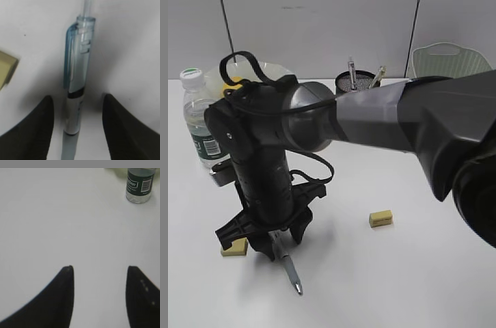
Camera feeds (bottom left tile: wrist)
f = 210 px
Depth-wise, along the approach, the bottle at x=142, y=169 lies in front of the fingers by 0.34 metres.
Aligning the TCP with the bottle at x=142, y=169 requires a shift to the right.
